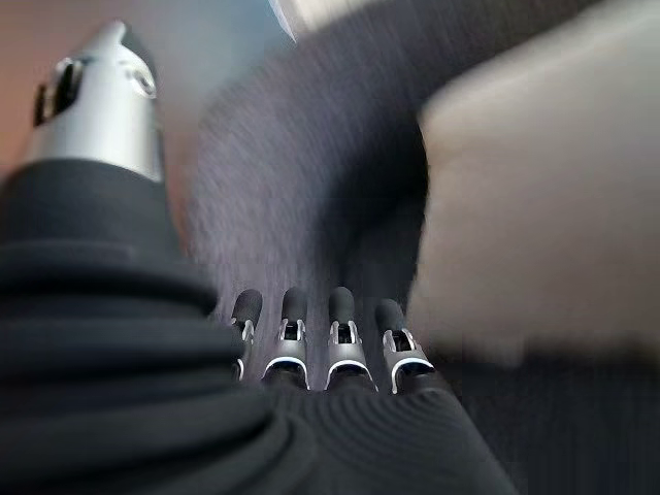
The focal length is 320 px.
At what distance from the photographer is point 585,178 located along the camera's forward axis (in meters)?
0.29

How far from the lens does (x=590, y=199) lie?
0.927 ft

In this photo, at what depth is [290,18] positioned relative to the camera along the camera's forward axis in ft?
2.06

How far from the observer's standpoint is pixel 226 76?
65.4cm

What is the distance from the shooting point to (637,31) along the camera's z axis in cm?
28.7

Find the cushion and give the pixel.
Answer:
(536,196)

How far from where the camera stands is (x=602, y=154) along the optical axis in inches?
11.11

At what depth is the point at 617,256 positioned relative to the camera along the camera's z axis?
27.0 cm

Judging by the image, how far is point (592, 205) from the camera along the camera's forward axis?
28.1cm
